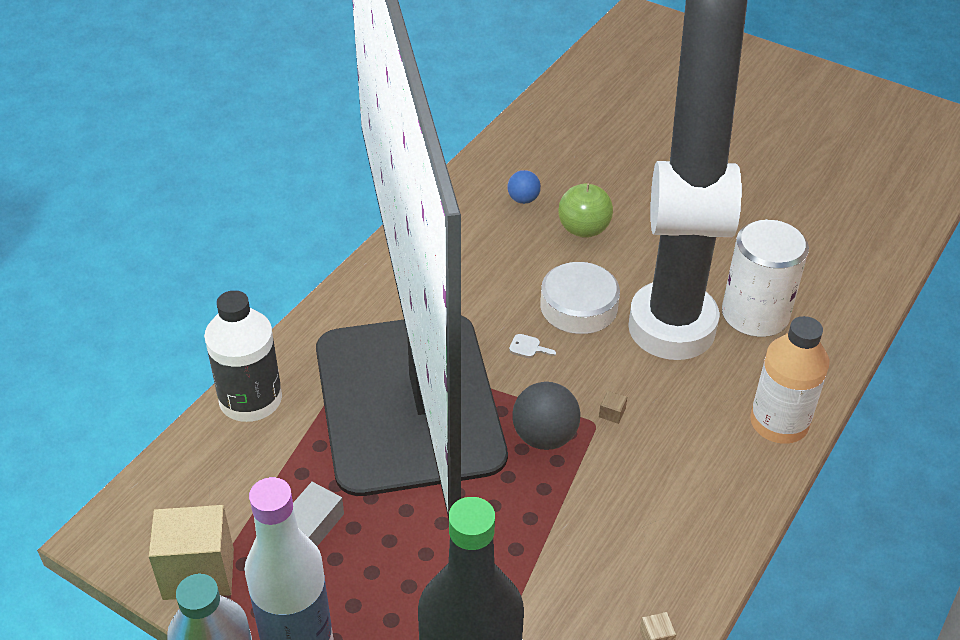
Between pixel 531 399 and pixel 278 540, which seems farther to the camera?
pixel 531 399

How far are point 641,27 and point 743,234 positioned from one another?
0.58m

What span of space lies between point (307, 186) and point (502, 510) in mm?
1802

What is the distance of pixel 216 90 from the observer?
10.191ft

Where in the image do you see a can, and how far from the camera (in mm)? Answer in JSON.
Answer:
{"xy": [579, 297], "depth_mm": 1316}

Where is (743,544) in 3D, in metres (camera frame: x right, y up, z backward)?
(0.245, -0.208, -1.140)

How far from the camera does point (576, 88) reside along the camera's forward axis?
1645 mm

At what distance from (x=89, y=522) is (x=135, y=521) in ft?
0.14

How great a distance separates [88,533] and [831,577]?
140.4 cm

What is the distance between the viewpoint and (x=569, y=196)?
55.37 inches

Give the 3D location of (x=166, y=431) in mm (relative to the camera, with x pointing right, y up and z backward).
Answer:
(-313, -111, -1227)

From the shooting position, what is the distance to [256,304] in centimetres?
257.4

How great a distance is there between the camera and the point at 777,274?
125.5cm

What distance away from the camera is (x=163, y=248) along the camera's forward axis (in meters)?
2.69

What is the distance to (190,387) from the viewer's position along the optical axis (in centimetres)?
241.1

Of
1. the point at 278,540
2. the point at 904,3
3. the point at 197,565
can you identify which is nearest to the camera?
the point at 278,540

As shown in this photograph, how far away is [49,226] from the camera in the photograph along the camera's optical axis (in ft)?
8.98

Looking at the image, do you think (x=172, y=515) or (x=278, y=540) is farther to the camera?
(x=172, y=515)
